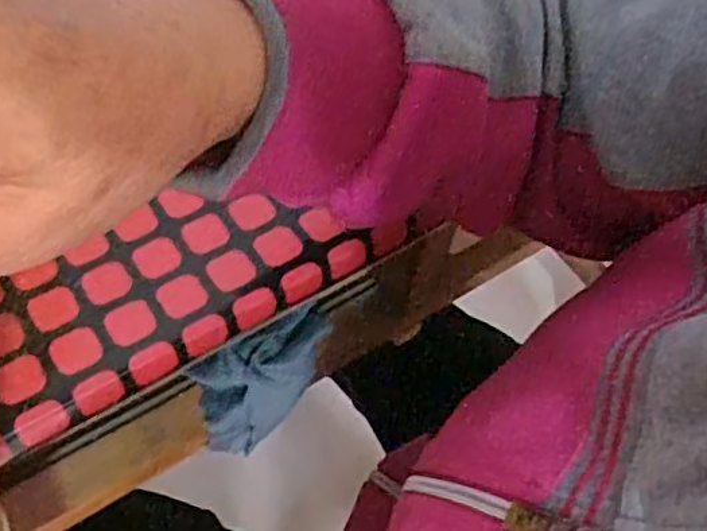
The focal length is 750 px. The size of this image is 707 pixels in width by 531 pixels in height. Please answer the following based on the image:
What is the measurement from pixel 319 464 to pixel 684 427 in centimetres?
76.3

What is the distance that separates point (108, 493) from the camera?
0.470 meters

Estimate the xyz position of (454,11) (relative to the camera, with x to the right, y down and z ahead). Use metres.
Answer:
(0.034, -0.086, 0.258)

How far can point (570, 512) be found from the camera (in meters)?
0.246

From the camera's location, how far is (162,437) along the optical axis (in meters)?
0.477

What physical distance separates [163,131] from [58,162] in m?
0.028

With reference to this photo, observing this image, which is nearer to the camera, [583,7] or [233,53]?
[233,53]

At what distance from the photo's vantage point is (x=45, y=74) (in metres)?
0.144

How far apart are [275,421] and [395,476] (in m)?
0.091

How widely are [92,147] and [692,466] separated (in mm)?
187

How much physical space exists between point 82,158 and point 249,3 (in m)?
0.072

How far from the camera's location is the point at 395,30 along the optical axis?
23.6 cm

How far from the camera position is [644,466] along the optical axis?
23.6cm

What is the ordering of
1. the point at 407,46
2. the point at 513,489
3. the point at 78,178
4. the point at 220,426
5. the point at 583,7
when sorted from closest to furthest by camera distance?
the point at 78,178 < the point at 407,46 < the point at 513,489 < the point at 583,7 < the point at 220,426

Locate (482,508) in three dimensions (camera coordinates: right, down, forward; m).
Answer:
(0.045, 0.085, 0.265)

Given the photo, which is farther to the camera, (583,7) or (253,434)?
(253,434)

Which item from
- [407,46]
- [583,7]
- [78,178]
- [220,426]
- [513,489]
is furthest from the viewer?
[220,426]

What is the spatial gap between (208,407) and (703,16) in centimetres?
35.4

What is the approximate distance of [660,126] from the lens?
0.911 ft

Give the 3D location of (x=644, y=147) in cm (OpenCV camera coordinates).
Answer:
(10.7, -4.4, 28.3)

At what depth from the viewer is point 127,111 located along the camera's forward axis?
0.521ft

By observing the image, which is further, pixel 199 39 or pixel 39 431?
pixel 39 431

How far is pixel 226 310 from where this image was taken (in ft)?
1.123
